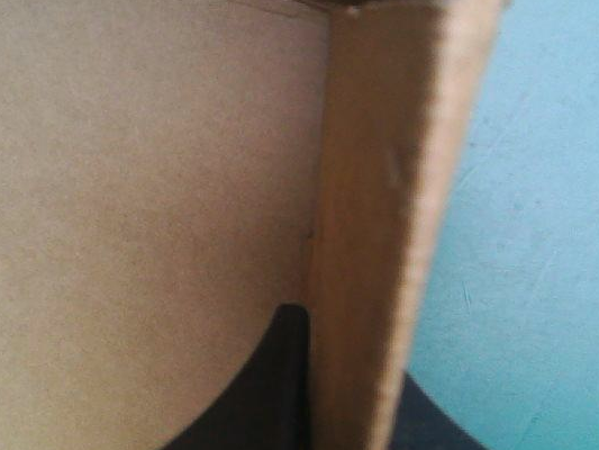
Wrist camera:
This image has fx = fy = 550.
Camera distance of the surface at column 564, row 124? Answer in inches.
7.6
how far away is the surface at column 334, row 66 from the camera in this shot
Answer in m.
0.170
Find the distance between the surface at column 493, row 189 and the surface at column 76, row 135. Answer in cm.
14.5
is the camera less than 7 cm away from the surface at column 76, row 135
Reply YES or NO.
NO
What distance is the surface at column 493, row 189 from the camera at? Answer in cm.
20.0
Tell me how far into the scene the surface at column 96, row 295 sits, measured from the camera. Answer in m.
0.190
